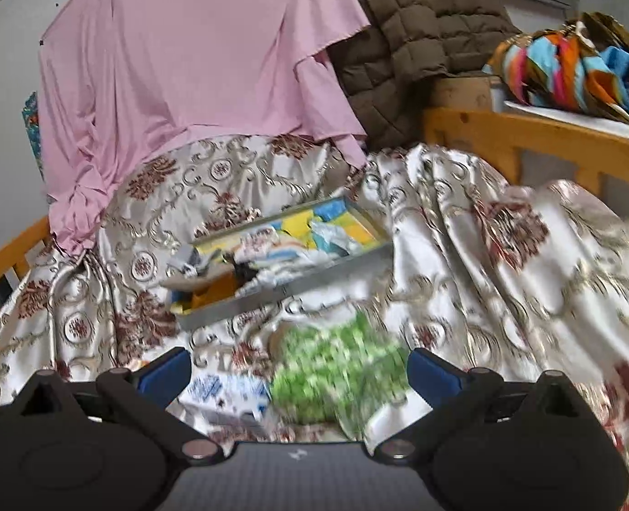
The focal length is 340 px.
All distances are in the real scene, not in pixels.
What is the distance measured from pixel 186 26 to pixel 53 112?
58.9cm

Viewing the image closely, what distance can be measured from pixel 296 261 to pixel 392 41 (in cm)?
59.9

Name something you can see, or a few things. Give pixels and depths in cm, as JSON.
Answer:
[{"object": "brown quilted jacket", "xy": [408, 29], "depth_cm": 62.5}, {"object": "pink cloth", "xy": [200, 66], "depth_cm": 98.0}]

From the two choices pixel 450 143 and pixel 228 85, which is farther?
pixel 228 85

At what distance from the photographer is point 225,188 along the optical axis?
0.737 meters

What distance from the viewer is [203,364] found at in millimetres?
411

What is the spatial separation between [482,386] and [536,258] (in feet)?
1.095

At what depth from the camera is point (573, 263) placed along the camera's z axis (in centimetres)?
27.5

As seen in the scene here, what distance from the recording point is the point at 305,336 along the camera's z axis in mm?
359

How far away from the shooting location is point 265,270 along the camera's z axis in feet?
1.543

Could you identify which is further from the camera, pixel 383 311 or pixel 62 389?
pixel 383 311

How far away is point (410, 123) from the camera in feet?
2.613

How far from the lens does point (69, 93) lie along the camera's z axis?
0.904 metres

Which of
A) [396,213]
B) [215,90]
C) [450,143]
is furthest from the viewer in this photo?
[215,90]

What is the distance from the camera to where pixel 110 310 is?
0.502 meters

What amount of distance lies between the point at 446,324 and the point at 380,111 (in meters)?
0.641

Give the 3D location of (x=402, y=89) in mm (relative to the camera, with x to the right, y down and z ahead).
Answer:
(218, -408, 740)

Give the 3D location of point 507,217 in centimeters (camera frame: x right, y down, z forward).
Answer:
(25.3, -5.2, 39.2)
